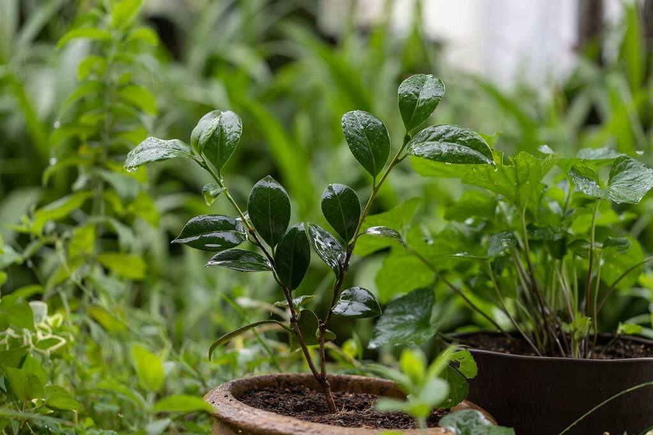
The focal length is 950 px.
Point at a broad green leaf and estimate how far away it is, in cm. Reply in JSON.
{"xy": [512, 176], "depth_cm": 75.0}
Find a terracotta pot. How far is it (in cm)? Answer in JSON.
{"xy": [282, 424], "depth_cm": 66.6}
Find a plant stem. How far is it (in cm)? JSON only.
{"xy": [281, 284], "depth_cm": 72.7}
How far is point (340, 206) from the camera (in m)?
0.726
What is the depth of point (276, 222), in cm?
73.0
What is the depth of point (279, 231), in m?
0.731
